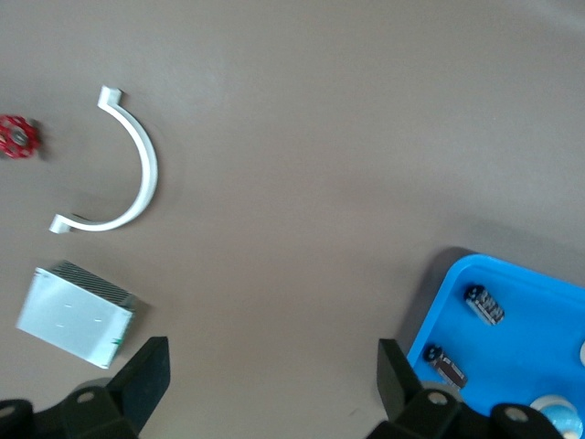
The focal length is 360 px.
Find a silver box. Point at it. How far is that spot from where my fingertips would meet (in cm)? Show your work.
Where the fingertips would meet: at (273, 357), depth ≈ 16.4 cm
Silver box: at (74, 310), depth ≈ 45.8 cm
Forward = object depth - fingertip depth = 45.8 - 16.4 = 29.4 cm
Right of the fingertips ≈ -27.8 cm
Down from the fingertips ≈ 5.1 cm
Distance = sqrt(forward^2 + right^2 + down^2) = sqrt(29.4^2 + (-27.8)^2 + 5.1^2) = 40.8 cm
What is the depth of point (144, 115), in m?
0.434
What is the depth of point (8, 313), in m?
0.504
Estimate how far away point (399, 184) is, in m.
0.445
